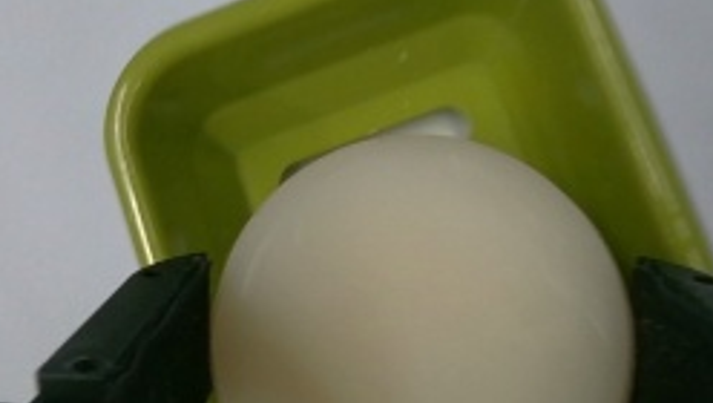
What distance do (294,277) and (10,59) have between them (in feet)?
0.415

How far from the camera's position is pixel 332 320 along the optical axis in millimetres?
73

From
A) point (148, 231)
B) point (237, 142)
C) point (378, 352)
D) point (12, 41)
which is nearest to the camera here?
point (378, 352)

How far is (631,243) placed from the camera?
4.26 inches

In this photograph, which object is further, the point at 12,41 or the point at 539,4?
the point at 12,41

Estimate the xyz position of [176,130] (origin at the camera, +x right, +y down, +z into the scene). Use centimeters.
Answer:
(-3.5, -1.4, 12.4)

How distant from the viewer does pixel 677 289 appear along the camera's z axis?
0.079 meters

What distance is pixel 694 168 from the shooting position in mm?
136

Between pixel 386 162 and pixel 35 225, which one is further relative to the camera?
pixel 35 225

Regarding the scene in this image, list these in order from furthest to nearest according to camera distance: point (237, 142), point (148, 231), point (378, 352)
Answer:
point (237, 142), point (148, 231), point (378, 352)

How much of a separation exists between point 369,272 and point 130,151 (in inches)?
2.38

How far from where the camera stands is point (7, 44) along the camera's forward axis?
6.35 inches

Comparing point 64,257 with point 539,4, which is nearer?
point 539,4

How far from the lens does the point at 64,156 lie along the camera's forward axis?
15.3 cm

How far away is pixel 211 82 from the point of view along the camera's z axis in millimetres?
122

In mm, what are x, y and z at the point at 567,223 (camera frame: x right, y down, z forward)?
(25, 3, 75)

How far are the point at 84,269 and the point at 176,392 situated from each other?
3.31 inches

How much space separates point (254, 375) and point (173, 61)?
6.5 centimetres

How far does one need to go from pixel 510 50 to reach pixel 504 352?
78 mm

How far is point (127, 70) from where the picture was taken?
0.374ft

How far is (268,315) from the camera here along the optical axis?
0.074 metres

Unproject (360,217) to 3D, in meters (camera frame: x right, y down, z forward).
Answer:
(0.000, 0.002, 0.074)
